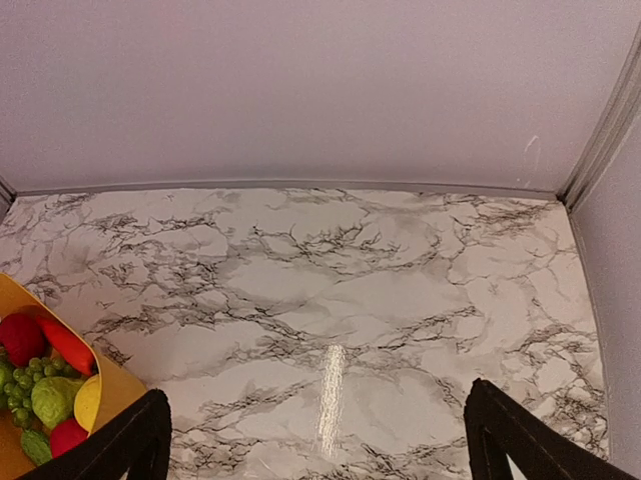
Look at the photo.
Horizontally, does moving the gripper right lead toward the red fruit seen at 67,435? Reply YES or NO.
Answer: NO
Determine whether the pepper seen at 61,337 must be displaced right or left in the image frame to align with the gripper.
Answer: right
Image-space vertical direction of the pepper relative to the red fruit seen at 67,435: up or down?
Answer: up
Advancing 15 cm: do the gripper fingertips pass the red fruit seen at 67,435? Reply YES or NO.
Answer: YES
